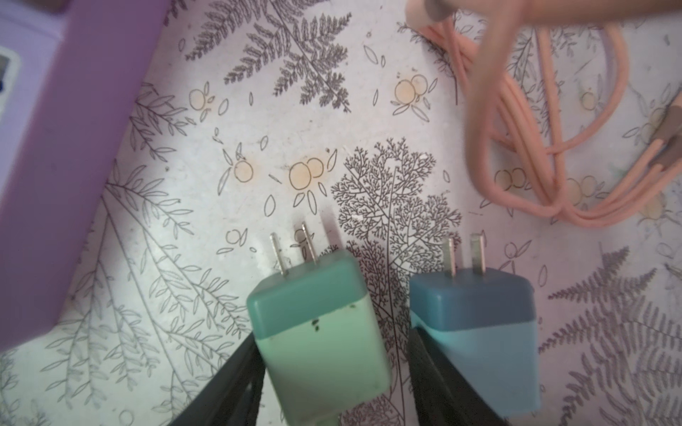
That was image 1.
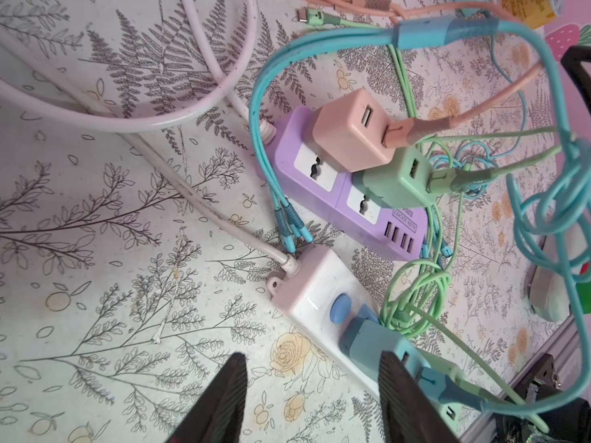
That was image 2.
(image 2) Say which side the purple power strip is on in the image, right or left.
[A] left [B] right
[B]
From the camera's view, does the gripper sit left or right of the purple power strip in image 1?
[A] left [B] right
[B]
